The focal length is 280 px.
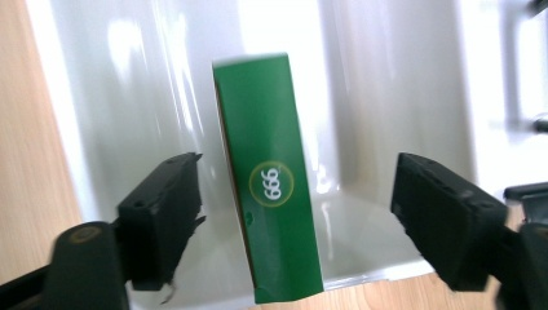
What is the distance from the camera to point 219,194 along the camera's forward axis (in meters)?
0.250

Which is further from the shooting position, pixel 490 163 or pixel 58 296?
pixel 490 163

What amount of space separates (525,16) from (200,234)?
32.4 centimetres

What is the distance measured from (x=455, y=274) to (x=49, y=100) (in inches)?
11.69

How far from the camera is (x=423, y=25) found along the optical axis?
0.230m

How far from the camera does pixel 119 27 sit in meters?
0.229

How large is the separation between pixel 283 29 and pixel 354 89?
0.264 feet

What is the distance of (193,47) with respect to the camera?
23.5 cm

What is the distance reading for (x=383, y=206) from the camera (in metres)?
0.259

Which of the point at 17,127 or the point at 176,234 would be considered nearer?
the point at 176,234

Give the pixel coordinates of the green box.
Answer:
(265,116)

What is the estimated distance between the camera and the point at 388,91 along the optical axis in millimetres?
245

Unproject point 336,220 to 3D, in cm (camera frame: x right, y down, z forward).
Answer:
(5.8, 6.0, 25.8)

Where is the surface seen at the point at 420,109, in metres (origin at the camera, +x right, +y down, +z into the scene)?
(0.128, -0.040, 0.243)

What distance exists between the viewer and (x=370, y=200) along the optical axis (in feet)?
0.847

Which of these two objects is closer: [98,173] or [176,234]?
[176,234]

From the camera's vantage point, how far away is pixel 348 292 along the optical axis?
26.5 centimetres

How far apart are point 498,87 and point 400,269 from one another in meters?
0.180
